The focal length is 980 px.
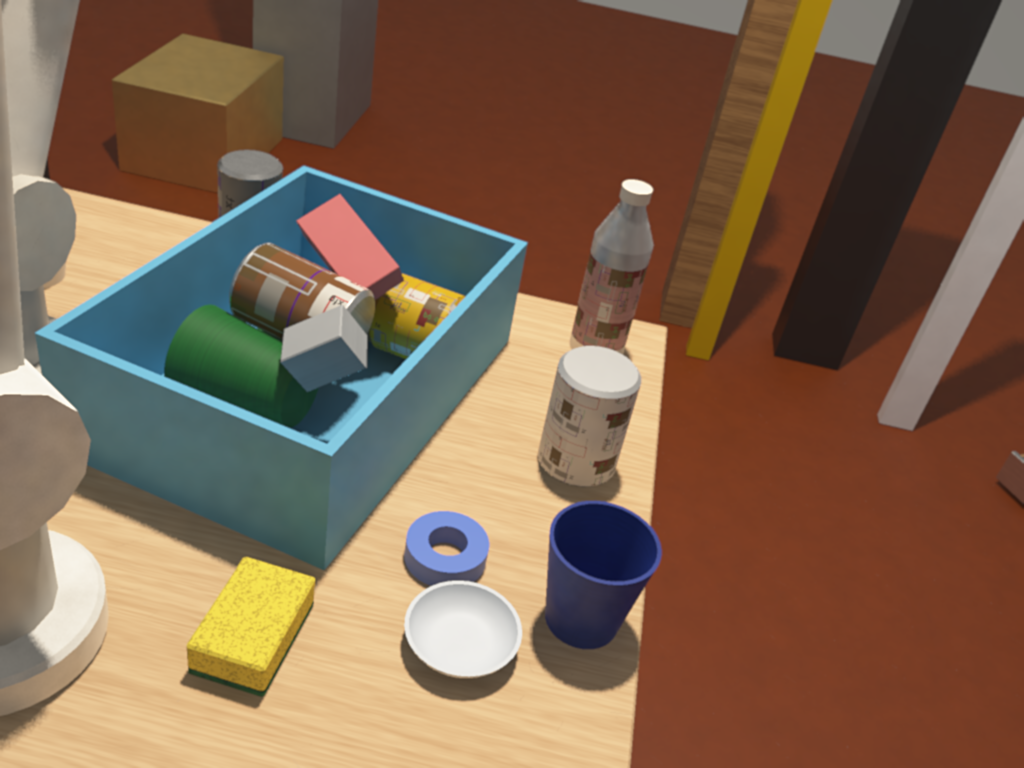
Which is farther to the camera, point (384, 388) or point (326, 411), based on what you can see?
point (326, 411)

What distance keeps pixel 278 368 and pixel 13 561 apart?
0.919 feet

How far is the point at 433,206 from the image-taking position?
2.941 metres

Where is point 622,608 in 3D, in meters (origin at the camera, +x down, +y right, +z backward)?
(0.163, 0.080, -0.711)

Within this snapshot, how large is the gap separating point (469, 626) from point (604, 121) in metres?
3.212

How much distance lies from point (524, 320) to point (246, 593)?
498 millimetres

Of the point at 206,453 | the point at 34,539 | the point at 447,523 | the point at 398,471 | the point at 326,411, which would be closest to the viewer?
the point at 34,539

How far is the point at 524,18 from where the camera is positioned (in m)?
4.574

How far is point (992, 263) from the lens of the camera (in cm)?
212.0

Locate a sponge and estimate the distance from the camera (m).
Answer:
(251, 627), 0.675 m

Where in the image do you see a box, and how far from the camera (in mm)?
(350, 247), 925 mm

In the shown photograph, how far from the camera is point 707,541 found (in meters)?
1.980

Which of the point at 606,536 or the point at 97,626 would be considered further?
the point at 606,536

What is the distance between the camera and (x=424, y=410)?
863 mm

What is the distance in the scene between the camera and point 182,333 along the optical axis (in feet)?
2.738

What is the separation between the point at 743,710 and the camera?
1666 mm

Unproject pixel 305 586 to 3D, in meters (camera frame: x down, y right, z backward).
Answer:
(0.147, -0.149, -0.710)

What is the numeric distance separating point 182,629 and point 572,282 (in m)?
2.102

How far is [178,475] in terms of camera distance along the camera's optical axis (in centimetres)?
77.4
